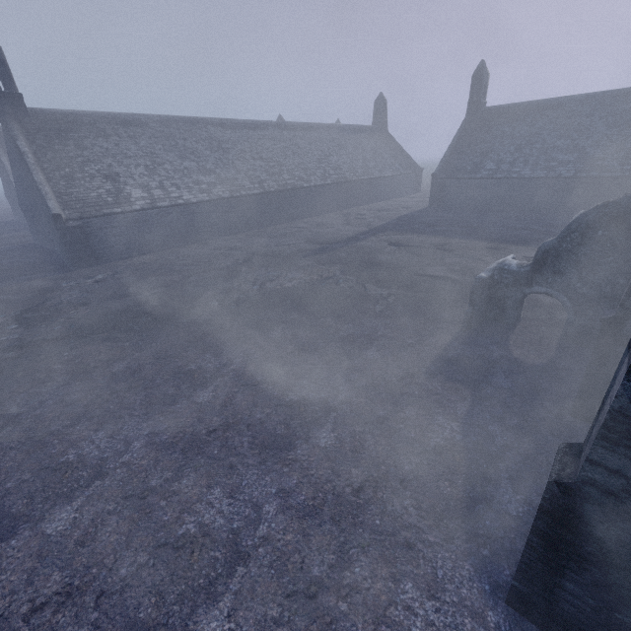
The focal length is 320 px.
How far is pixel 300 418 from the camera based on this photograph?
7.06 meters

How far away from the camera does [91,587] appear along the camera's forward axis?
4.39 meters

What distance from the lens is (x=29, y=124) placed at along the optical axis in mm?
19844

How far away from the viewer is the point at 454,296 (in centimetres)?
1259

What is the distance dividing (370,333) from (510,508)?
5935mm

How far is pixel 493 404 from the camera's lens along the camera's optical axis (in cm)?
712

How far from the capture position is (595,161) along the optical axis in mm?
24875

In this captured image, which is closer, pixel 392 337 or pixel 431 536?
pixel 431 536

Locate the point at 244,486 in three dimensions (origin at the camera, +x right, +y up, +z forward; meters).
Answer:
(-1.28, -3.06, 5.64)

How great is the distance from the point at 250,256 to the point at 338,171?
20828 mm

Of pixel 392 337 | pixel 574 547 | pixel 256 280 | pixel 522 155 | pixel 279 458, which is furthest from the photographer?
pixel 522 155

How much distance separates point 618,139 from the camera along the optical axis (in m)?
24.7

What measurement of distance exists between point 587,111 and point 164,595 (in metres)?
40.1

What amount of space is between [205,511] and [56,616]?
2.04 meters

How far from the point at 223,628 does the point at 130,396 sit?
574cm

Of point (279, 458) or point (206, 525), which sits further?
point (279, 458)

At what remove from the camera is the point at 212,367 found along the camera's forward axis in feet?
29.6

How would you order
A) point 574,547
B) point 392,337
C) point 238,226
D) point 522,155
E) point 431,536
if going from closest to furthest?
point 574,547
point 431,536
point 392,337
point 238,226
point 522,155

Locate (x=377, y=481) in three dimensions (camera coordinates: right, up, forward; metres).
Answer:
(1.09, -2.95, 5.59)

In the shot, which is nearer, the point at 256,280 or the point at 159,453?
the point at 159,453

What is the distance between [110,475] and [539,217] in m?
30.1

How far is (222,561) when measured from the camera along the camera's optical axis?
15.1 ft

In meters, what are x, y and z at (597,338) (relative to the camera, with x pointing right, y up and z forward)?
(5.28, -0.43, 5.89)
